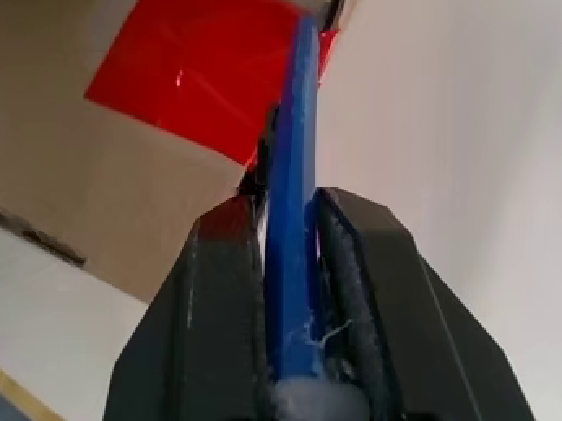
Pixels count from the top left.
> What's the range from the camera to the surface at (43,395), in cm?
22.9 centimetres
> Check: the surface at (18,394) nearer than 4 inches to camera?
No
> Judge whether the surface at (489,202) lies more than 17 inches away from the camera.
No
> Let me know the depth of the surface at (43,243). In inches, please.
6.3 inches
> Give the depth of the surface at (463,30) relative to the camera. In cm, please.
22.0 centimetres
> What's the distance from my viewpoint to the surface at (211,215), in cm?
8.0 centimetres
